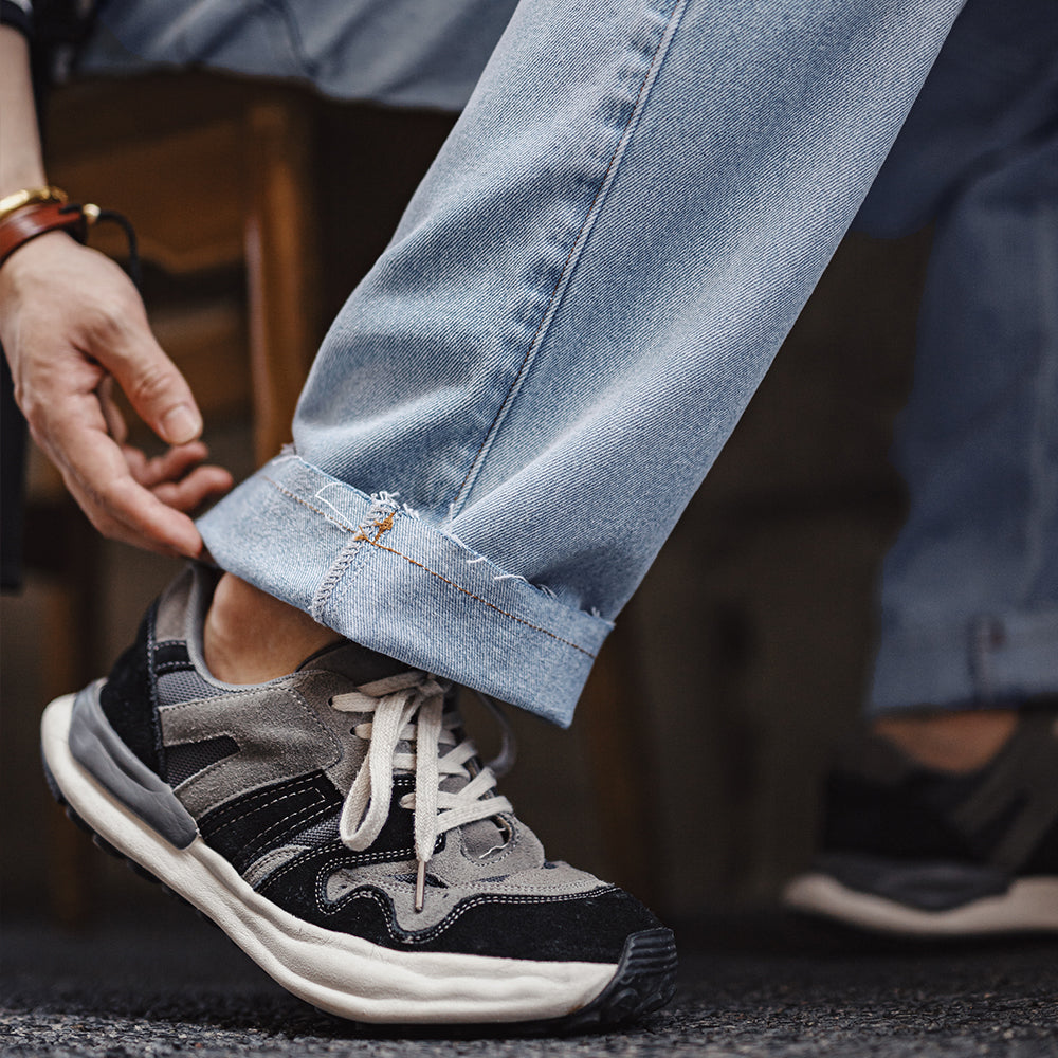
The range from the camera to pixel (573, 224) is sixty-four centimetres.
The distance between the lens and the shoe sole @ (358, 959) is sixty-three centimetres.
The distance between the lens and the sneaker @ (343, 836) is sixty-five centimetres.
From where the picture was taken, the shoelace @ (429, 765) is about sixty-seven centimetres away.
